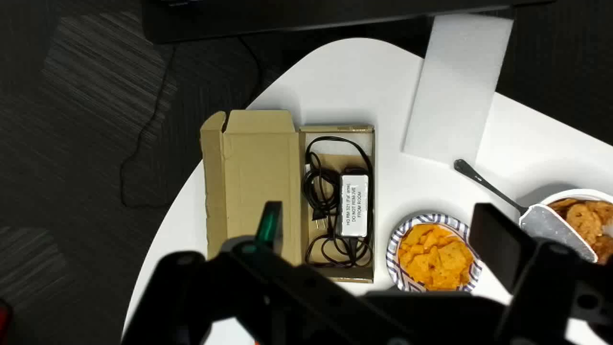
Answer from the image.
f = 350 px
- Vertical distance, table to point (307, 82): 0.0 in.
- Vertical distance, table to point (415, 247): 0.9 in.
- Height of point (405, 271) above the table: 0.9 in.
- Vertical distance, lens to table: 24.4 in.
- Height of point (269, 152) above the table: 2.4 in.
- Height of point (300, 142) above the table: 1.6 in.
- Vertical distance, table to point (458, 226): 0.6 in.
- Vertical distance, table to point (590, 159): 0.0 in.
